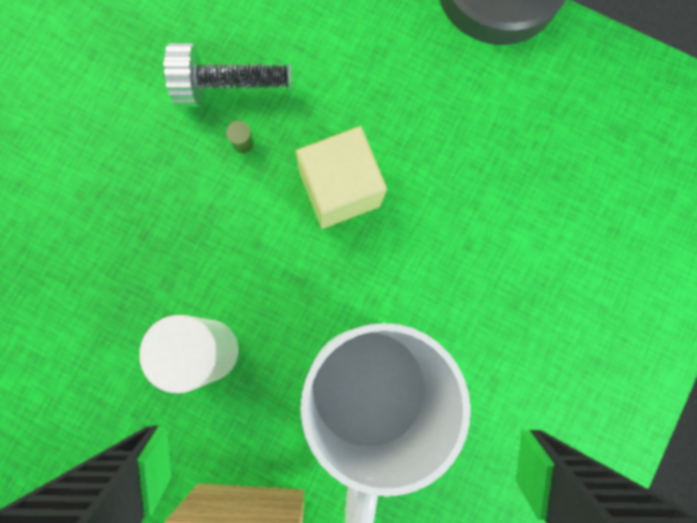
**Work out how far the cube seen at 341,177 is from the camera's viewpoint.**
The cube seen at 341,177 lies at roughly 29.5 centimetres from the camera.

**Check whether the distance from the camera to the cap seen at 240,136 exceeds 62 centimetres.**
no

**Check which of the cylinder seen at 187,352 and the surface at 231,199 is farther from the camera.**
Between the cylinder seen at 187,352 and the surface at 231,199, the more distant from the lens is the surface at 231,199.

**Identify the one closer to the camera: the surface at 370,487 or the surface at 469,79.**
Out of the surface at 370,487 and the surface at 469,79, closest to the camera is the surface at 370,487.

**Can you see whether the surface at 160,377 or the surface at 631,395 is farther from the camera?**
Between the surface at 631,395 and the surface at 160,377, the one that lies farther from the camera is the surface at 631,395.

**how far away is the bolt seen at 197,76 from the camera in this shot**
From the lens, the bolt seen at 197,76 is about 32.0 centimetres away.

